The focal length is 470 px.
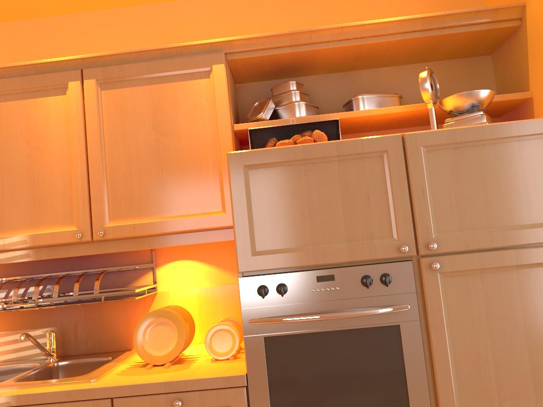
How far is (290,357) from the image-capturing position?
1.54 metres

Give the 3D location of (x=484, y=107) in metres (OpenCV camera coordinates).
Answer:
(0.76, -0.34, 1.68)

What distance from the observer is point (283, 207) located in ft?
5.20

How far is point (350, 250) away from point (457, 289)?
368 millimetres

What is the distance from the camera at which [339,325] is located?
1.53 m

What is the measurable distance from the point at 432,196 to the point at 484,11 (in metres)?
0.86

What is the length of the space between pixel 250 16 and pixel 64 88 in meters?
0.93

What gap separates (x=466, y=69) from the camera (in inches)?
86.2

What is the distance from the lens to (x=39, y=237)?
6.18 feet

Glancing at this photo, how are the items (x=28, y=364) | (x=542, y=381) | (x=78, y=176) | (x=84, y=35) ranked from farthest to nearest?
(x=84, y=35) → (x=28, y=364) → (x=78, y=176) → (x=542, y=381)

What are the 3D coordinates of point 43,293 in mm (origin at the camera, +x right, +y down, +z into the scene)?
(-1065, 420, 2200)

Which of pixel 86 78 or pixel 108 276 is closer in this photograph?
pixel 86 78

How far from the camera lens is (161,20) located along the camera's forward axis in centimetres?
229

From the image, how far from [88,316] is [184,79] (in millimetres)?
1171

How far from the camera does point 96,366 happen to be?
6.58 ft

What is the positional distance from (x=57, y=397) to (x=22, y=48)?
168cm

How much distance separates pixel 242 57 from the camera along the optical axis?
194cm

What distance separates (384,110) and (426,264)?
676mm

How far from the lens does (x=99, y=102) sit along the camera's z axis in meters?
1.93

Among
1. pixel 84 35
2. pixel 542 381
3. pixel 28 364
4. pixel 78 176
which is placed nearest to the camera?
pixel 542 381

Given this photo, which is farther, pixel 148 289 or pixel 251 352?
pixel 148 289

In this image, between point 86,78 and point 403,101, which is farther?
point 403,101

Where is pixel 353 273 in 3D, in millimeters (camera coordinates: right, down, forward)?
(269, 231, 1546)
